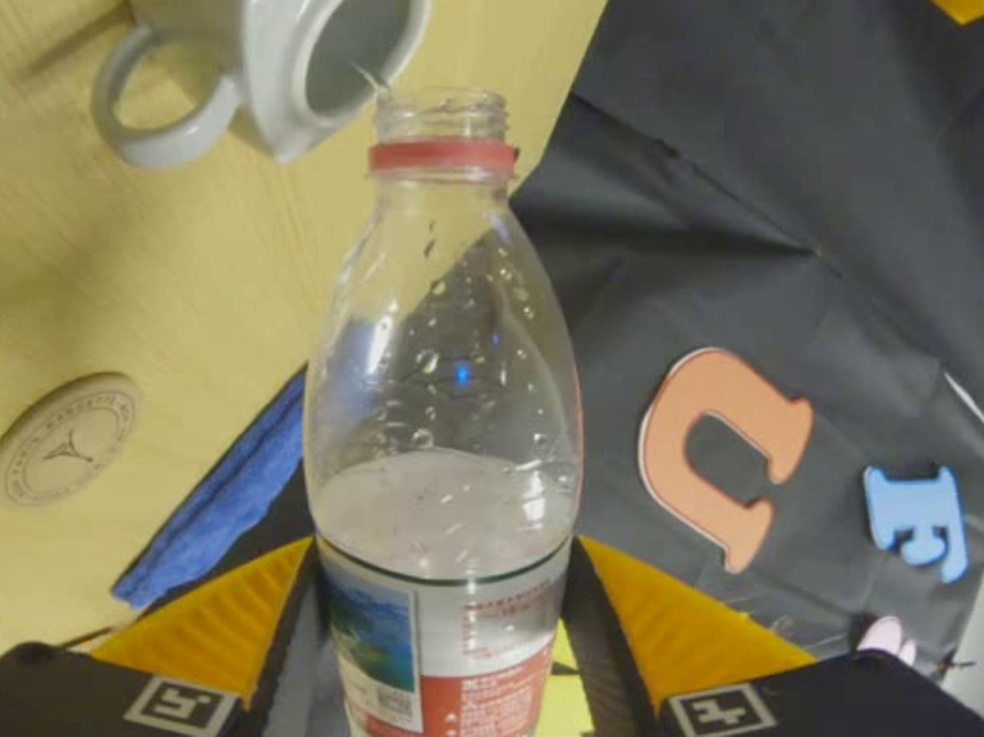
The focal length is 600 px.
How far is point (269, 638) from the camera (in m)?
0.09
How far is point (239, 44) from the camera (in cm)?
14.0
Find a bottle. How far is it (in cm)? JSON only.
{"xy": [441, 388], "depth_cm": 10.2}
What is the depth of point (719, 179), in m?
0.96
